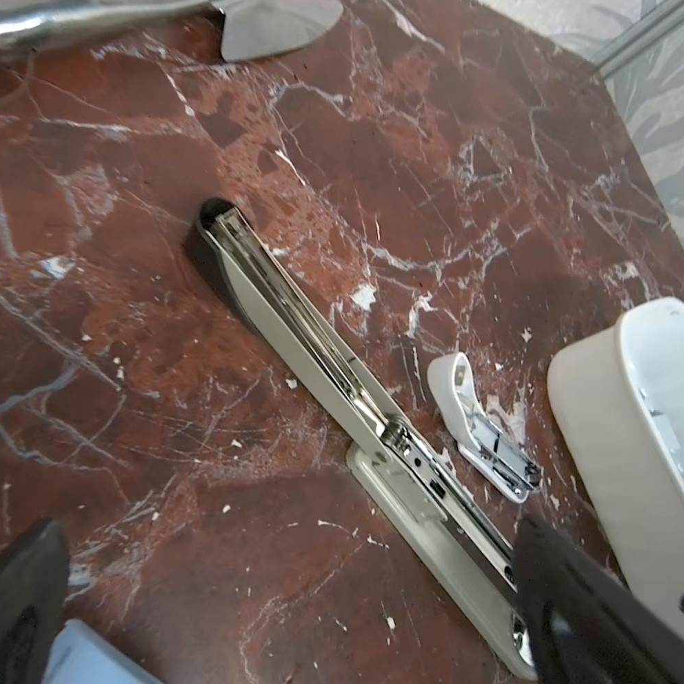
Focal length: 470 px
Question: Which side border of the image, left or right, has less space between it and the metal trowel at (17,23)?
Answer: left

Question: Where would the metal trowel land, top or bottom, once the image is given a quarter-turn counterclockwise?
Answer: bottom

